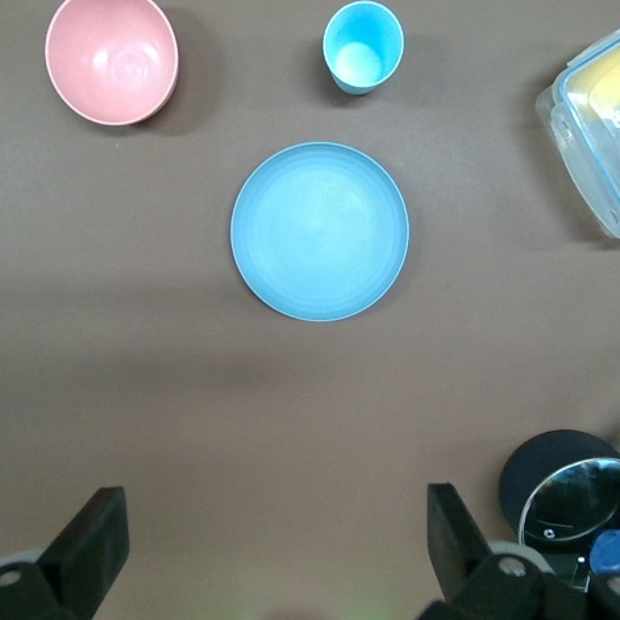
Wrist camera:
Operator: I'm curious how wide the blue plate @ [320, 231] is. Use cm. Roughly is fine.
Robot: 20 cm
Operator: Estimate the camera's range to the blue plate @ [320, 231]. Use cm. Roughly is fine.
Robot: 59 cm
